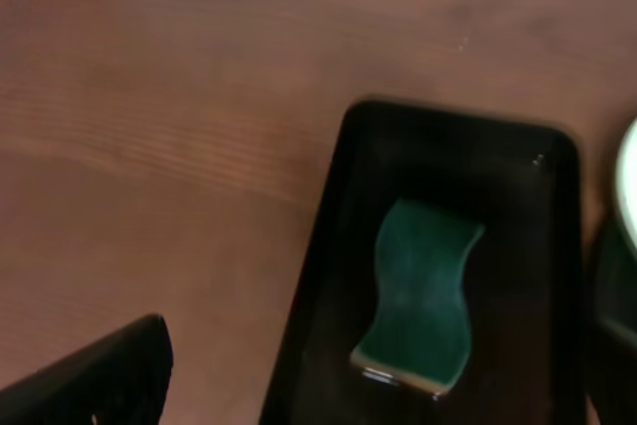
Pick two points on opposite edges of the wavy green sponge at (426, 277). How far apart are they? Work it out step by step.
Physical size ≈ 11.7 cm
Endpoints: (404, 382), (441, 209)
Size in pixels = √((441 - 404)² + (382 - 209)²) = 177 px
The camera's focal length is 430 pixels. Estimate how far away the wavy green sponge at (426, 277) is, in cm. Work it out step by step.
Distance from the camera = focal length · physical size / size in pixels = 430 · 11.7 / 177 = 28.4 cm
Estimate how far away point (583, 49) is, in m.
0.421
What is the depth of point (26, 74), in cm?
41.5
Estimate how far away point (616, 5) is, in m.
0.447
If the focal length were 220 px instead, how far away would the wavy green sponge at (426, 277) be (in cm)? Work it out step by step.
Distance from the camera = focal length · physical size / size in pixels = 220 · 11.7 / 177 = 14.5 cm
